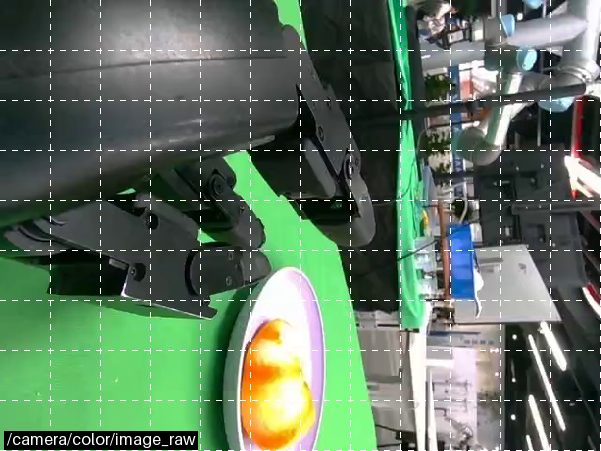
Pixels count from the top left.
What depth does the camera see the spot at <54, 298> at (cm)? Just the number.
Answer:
16.2
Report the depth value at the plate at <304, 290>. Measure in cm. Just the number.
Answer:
40.2
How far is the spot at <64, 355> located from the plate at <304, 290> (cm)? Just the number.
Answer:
26.2
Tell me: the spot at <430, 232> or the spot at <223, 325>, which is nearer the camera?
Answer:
spot at <223, 325>
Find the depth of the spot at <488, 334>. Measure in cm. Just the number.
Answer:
515.3
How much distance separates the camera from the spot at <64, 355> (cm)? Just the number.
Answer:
16.3
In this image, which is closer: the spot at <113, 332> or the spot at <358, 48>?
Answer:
spot at <113, 332>
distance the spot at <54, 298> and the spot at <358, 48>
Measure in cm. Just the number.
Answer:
89.1
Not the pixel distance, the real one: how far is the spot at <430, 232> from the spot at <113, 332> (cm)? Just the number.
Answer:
146.7
